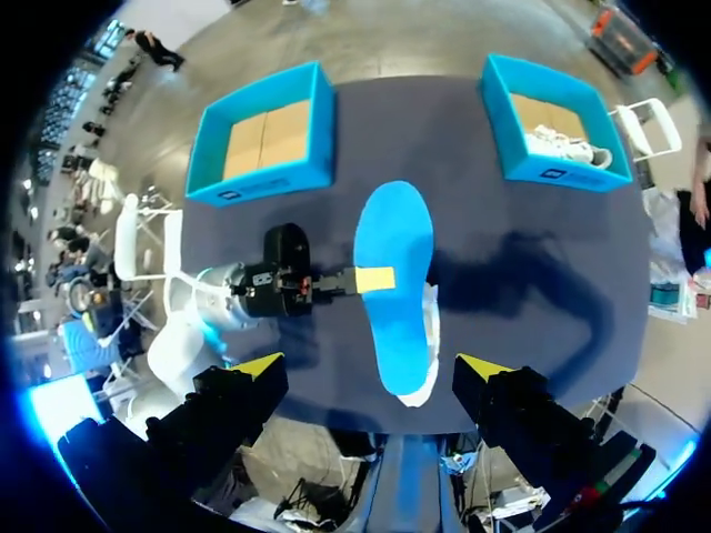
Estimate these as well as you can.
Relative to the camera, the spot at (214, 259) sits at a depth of 58.7 cm.
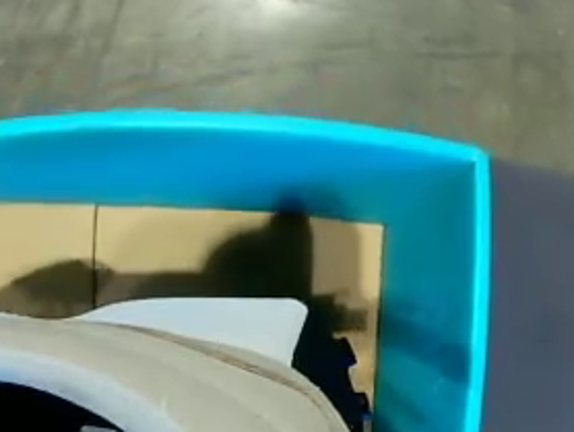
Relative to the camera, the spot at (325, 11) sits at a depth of 119.9 cm.
